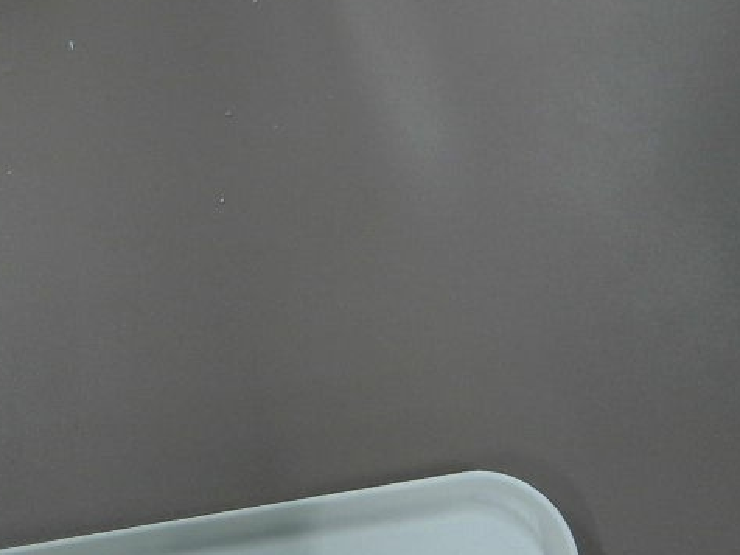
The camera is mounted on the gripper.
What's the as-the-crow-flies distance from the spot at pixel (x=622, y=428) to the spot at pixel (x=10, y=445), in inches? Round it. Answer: approximately 11 inches
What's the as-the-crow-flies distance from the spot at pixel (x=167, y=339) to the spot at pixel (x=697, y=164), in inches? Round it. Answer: approximately 11 inches
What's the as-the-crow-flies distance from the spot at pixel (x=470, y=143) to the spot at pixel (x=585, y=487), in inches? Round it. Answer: approximately 7 inches
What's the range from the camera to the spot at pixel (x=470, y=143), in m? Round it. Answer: approximately 0.38 meters
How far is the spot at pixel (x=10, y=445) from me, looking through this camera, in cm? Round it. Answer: approximately 32 centimeters
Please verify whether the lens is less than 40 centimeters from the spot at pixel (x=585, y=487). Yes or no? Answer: yes
